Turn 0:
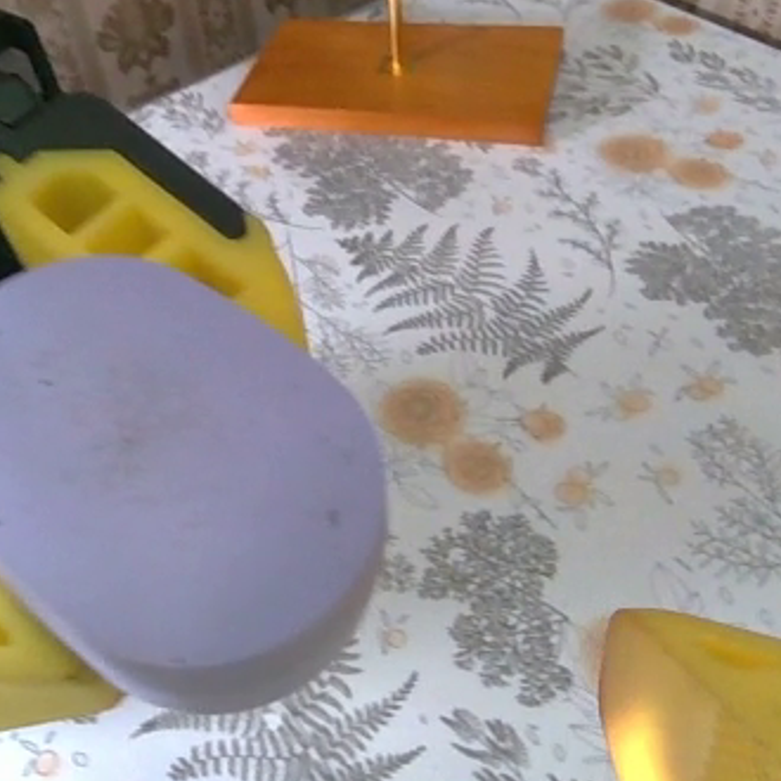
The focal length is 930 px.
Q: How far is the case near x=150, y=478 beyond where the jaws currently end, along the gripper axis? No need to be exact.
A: About 1 centimeter
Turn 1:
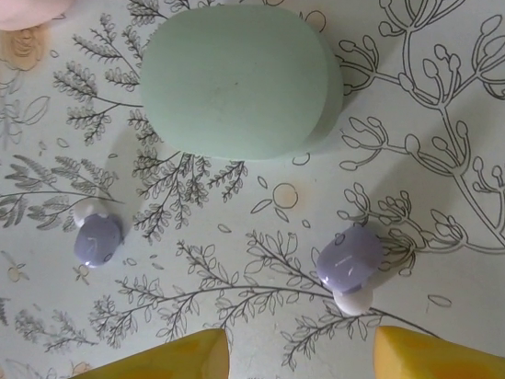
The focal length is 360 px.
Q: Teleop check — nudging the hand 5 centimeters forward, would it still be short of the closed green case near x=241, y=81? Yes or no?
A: No
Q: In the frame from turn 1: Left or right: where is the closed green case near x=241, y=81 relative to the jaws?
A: Left
